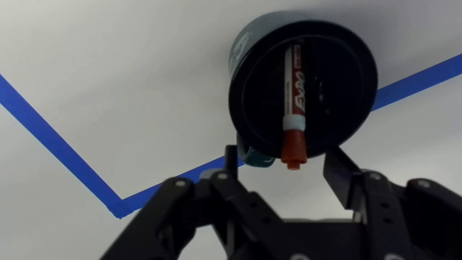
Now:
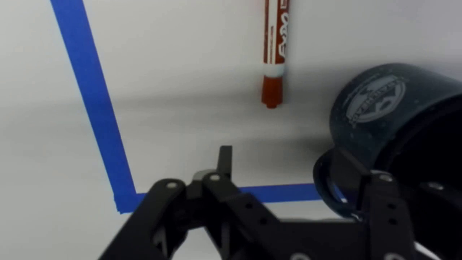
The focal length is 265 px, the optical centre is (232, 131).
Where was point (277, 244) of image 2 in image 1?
on the gripper
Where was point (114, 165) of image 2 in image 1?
[90, 181]
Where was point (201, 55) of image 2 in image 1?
[101, 74]
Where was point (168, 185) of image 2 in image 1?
on the gripper
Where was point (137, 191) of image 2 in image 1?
[118, 194]
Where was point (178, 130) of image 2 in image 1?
[119, 137]
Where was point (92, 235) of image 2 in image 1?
[107, 238]
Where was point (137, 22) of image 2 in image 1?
[41, 69]
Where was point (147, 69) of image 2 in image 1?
[69, 101]
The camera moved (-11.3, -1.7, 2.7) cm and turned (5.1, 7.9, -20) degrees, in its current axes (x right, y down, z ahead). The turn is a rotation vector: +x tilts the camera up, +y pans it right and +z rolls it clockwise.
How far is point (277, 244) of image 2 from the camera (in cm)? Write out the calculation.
In image 1: it moves with the camera, so can't triangulate
Depth by eye ≈ 7.4 cm
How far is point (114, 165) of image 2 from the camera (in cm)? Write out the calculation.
In image 1: (90, 181)
Lens distortion: small
With the camera's turn undone = (90, 181) rotated by (-5.1, -7.9, 20) degrees = (23, 147)
Parallax in x = 23 - 114 = -91 px
Pixels from centre = 23 - 232 = -209 px
Depth = (focal length * move right - pixels from centre * move ahead) / parallax = (265 * (-11.3) - (-209) * 2.7) / (-91) = (-2994.5 - (-564.3)) / (-91) = -2430.2 / (-91) = 26.7 cm
